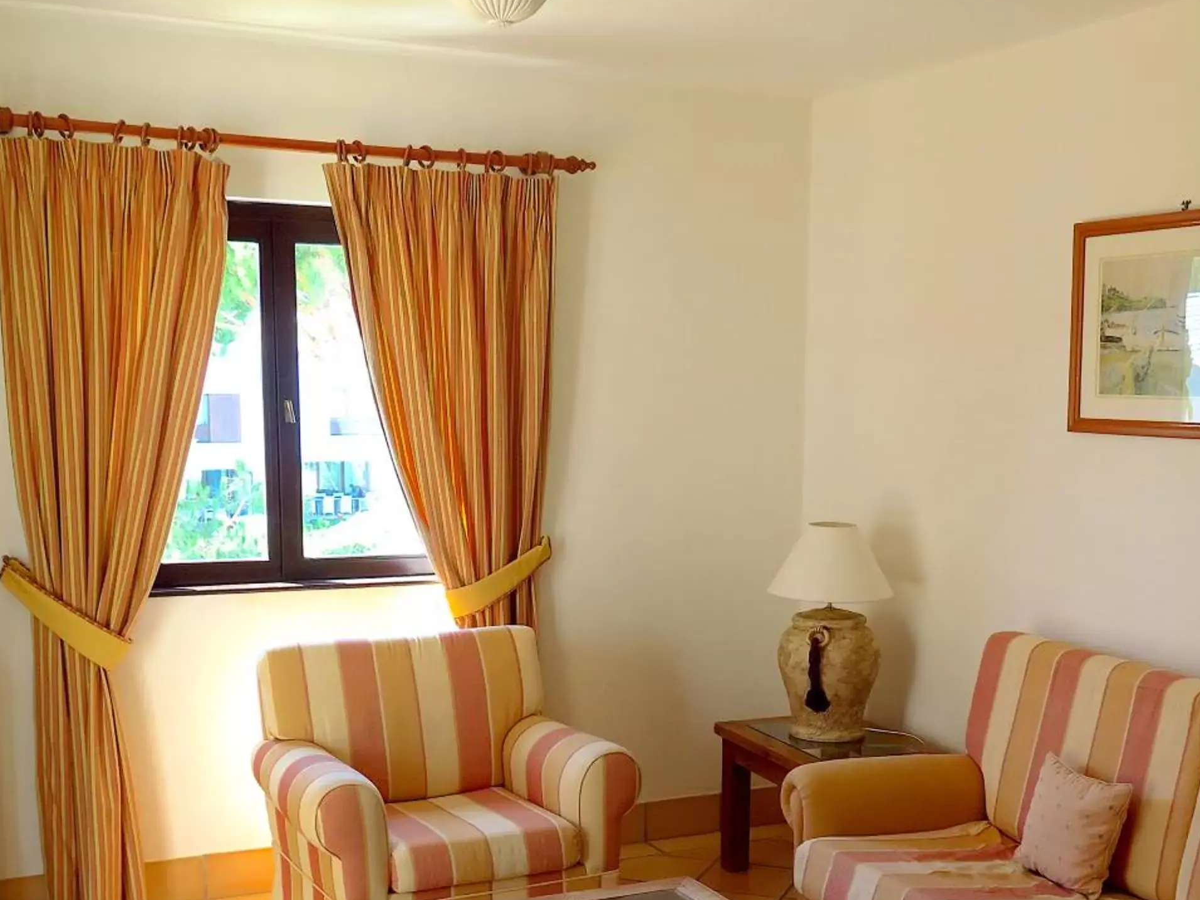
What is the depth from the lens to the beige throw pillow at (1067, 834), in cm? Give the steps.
Edge pixels: (1089, 776), (1054, 883)
Actual size parallel to the image plane ≈ 26.6 cm
Size in the image = √((1089 - 1054)² + (883 - 776)²) = 113 px
Focal length ≈ 1520 px
Distance = focal length × actual size / size in the image = 1520 × 26.6 / 113 = 357.8 cm
